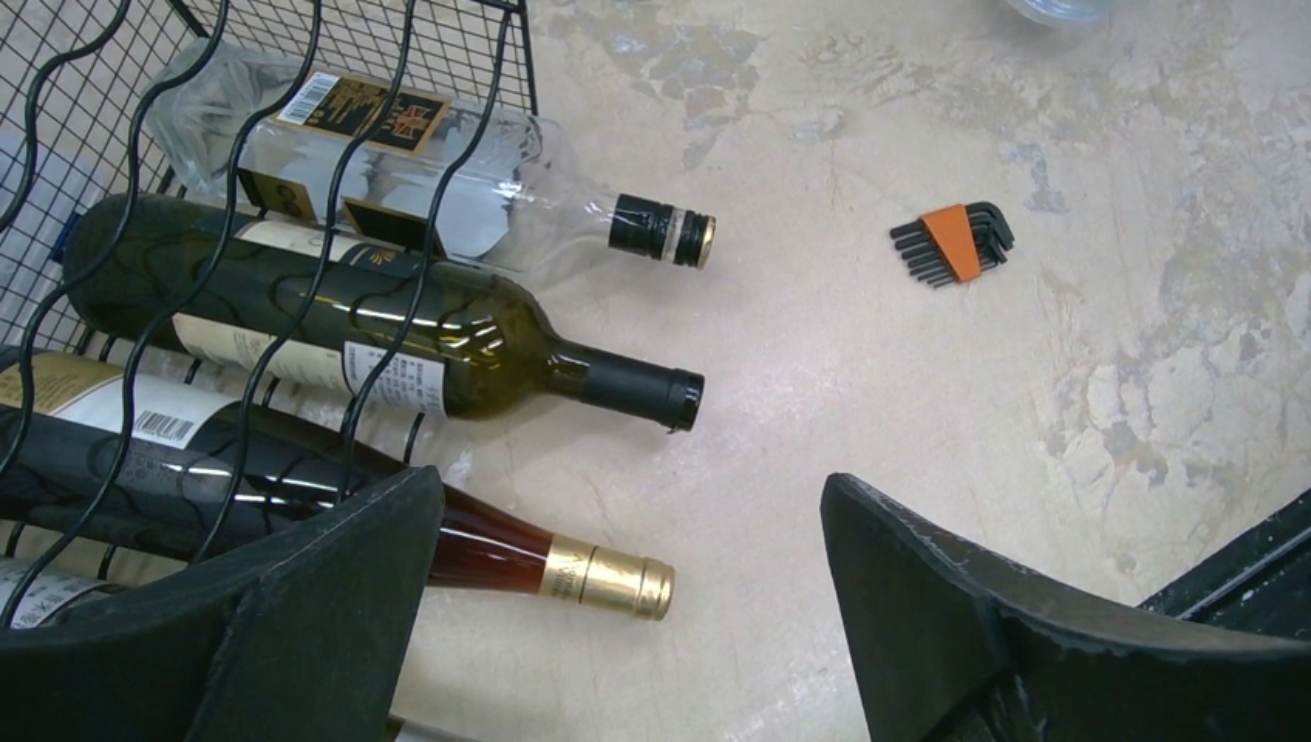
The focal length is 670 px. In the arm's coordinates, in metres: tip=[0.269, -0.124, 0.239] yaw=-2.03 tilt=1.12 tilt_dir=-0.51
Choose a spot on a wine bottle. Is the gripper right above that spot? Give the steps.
Wine bottle: pixel (484, 354)
Going straight down, the gripper lands at: (602, 532)
Offset right in the image: about -0.058 m
Offset up in the image: about 0.074 m
Image right, in the arm's axes = (cos(yaw), sin(yaw)) = (cos(-2.03), sin(-2.03)) = (-0.443, -0.896)
Image up, in the arm's axes = (-sin(yaw), cos(yaw)) = (0.896, -0.443)
Move = offset right * image right + offset up * image up = -0.058 * (-0.443, -0.896) + 0.074 * (0.896, -0.443) = (0.092, 0.019) m
Target = tip + move = (0.269, -0.124) + (0.092, 0.019) = (0.361, -0.105) m
Length of the move = sqrt(0.092^2 + 0.019^2) = 0.094 m
Lined up (within 0.02 m)? 0.094 >= 0.02, so no
